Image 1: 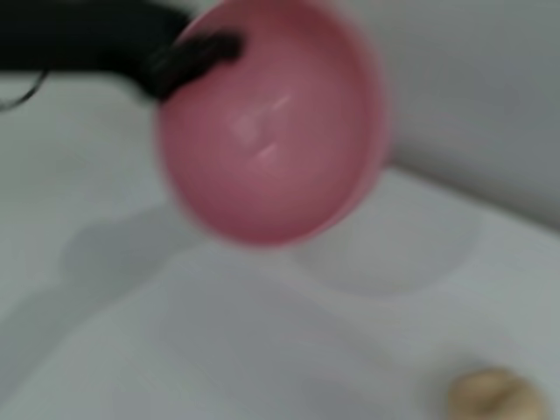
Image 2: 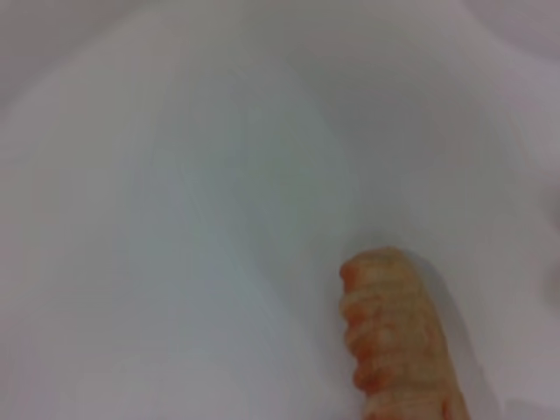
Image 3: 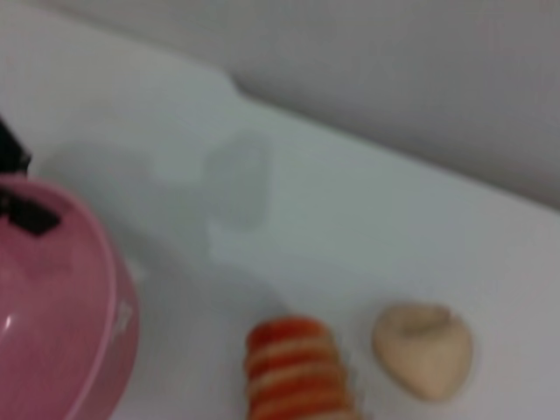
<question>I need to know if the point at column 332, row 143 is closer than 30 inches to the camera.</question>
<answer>Yes.</answer>
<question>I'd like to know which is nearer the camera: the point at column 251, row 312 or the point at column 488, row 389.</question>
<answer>The point at column 488, row 389.</answer>
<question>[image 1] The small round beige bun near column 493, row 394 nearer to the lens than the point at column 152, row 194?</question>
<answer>Yes.</answer>
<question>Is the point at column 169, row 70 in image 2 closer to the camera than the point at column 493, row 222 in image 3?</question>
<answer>Yes.</answer>
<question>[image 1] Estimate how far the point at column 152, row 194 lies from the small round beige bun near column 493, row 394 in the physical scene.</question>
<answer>13.5 inches.</answer>
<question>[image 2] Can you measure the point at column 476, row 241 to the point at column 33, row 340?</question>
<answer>9.5 inches.</answer>
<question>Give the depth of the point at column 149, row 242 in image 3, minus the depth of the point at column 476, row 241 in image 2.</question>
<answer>5.9 inches.</answer>
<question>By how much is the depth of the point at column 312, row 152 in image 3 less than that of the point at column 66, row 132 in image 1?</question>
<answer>4.9 inches.</answer>
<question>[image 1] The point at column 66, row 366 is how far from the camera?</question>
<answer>16.4 inches.</answer>
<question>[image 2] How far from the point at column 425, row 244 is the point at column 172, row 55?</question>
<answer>7.3 inches.</answer>
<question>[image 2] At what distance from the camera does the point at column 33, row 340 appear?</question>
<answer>11.3 inches.</answer>
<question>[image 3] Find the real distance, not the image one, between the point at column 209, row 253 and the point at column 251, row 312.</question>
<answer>2.6 inches.</answer>
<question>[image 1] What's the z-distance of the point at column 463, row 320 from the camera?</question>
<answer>15.0 inches.</answer>
